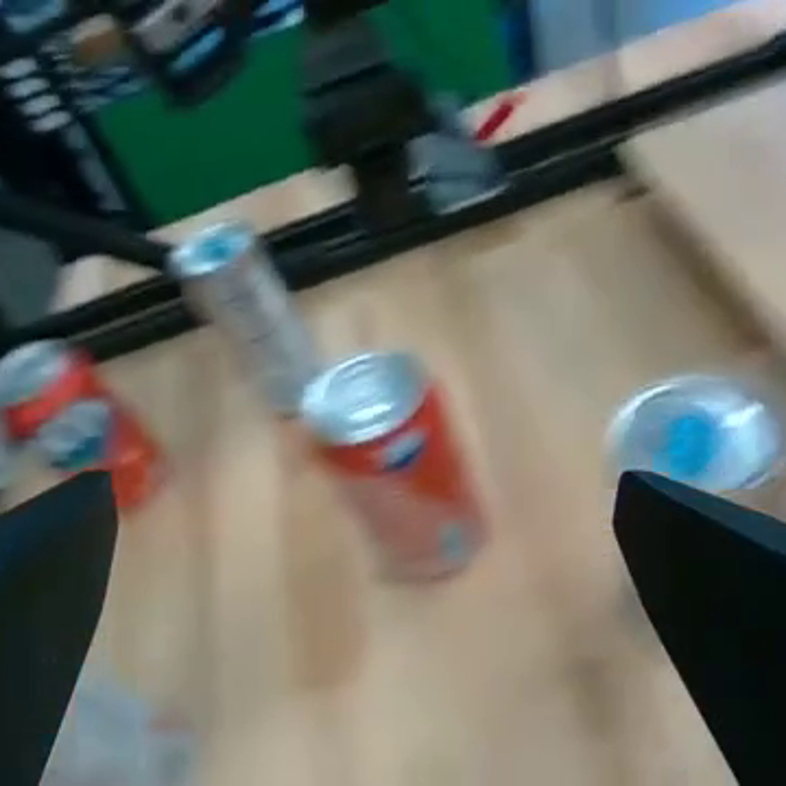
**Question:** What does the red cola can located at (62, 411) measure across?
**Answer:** That'd be about 5.6 cm.

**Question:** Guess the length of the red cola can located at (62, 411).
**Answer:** I'd say 12.9 cm.

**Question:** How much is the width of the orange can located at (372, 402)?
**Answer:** Best guess: 5.4 cm.

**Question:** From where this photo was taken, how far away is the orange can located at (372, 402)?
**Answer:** Roughly 31.1 cm.

